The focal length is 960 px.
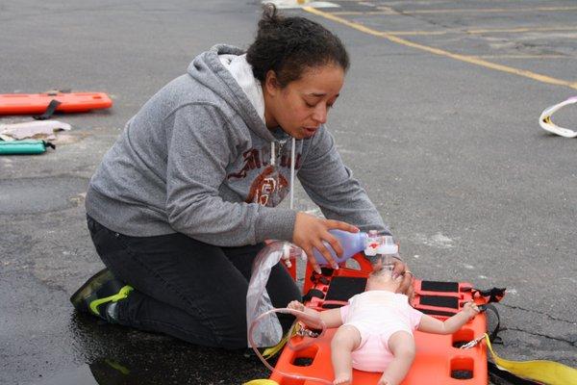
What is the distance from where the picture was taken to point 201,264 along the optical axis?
11.4 feet

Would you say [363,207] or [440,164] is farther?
[440,164]

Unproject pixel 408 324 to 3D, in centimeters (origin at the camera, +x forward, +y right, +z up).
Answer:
(314, 39, -43)

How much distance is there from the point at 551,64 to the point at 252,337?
22.2 feet

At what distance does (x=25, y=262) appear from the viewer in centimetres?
426

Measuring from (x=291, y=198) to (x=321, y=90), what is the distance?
0.72 m

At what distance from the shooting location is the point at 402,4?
1455 cm

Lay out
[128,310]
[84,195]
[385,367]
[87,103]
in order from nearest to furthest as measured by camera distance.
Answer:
[385,367] < [128,310] < [84,195] < [87,103]

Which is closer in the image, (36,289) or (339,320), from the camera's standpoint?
(339,320)

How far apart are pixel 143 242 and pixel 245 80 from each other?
0.71 meters

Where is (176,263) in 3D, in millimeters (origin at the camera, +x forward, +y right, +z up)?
(3471, -404, -255)

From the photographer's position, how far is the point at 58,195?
5.18m

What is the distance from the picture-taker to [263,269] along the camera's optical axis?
3.42 m

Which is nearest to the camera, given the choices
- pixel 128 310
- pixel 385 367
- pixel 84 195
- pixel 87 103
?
pixel 385 367

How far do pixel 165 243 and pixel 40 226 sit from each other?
143 cm

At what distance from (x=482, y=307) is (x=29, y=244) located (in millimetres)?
2157

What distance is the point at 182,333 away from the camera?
3529 millimetres

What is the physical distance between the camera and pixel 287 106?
10.6ft

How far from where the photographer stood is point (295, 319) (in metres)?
3.46

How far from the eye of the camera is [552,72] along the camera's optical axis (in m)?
8.87

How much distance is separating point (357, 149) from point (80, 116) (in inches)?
81.6

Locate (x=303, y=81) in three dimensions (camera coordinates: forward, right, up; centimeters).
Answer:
(316, 5, 37)
